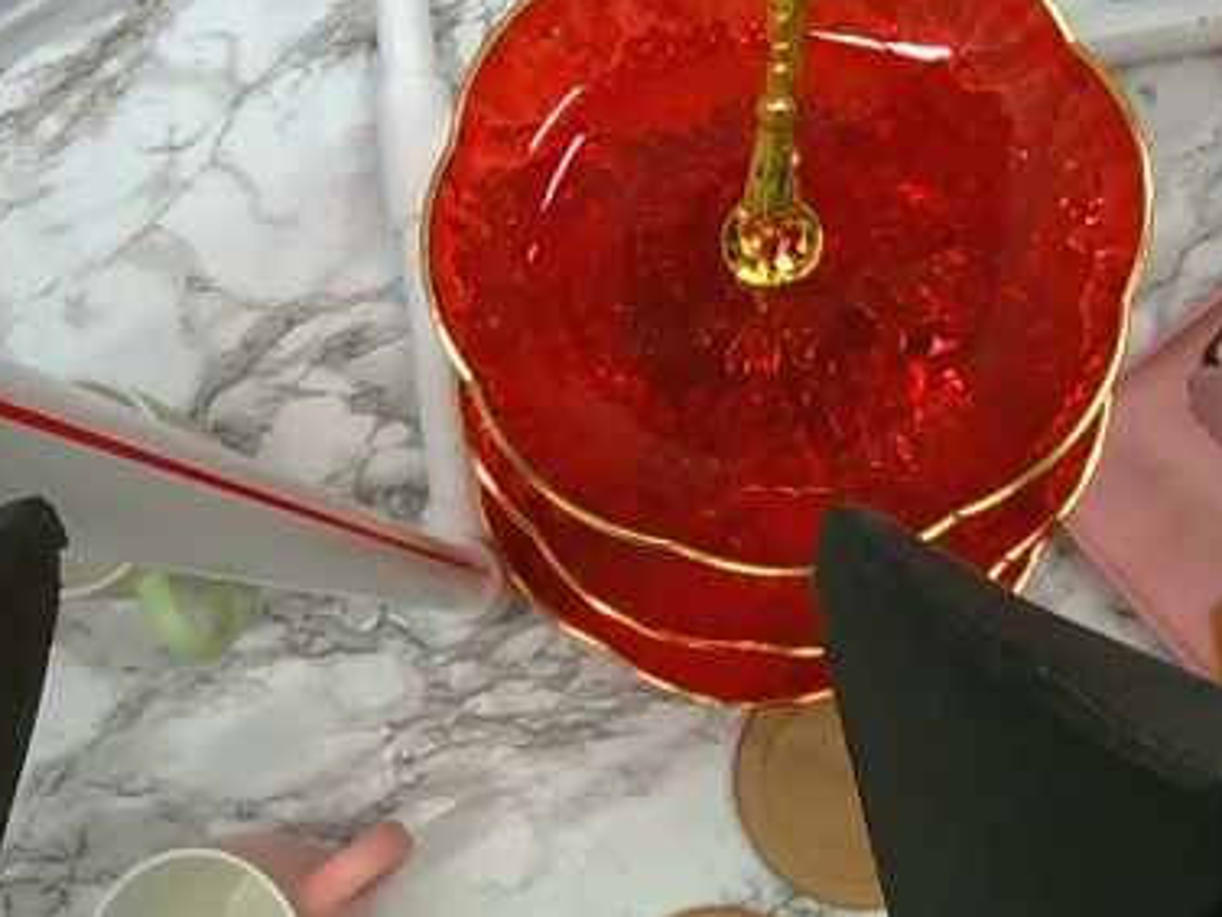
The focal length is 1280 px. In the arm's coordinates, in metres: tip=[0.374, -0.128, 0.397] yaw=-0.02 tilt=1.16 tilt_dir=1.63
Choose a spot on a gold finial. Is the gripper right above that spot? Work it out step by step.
Gold finial: pixel (775, 232)
Spot straight below the gripper: (646, 673)
Offset right in the image ≈ 0.048 m
Offset up in the image ≈ 0.088 m
Image right, in the arm's axes = (cos(yaw), sin(yaw)) = (cos(-0.02), sin(-0.02)) = (1.000, -0.020)
Image up, in the arm's axes = (-sin(yaw), cos(yaw)) = (0.020, 1.000)
Move = offset right · image right + offset up · image up = 0.048 · (1.000, -0.020) + 0.088 · (0.020, 1.000) = (0.050, 0.087) m
New position = tip + move = (0.374, -0.128) + (0.050, 0.087) = (0.424, -0.041) m
Length of the move = √(0.050² + 0.087²) = 0.100 m
Lined up (within 0.02 m)? 0.100 ≥ 0.02, so no
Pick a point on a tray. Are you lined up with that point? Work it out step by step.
Tray: pixel (1184, 525)
Spot straight below the gripper: (646, 673)
Offset right in the image ≈ 0.204 m
Offset up in the image ≈ 0.051 m
Image right, in the arm's axes = (cos(yaw), sin(yaw)) = (cos(-0.02), sin(-0.02)) = (1.000, -0.020)
Image up, in the arm's axes = (-sin(yaw), cos(yaw)) = (0.020, 1.000)
Move = offset right · image right + offset up · image up = 0.204 · (1.000, -0.020) + 0.051 · (0.020, 1.000) = (0.205, 0.047) m
New position = tip + move = (0.374, -0.128) + (0.205, 0.047) = (0.579, -0.081) m
Length of the move = √(0.205² + 0.047²) = 0.210 m
Lined up (within 0.02 m)? 0.210 ≥ 0.02, so no
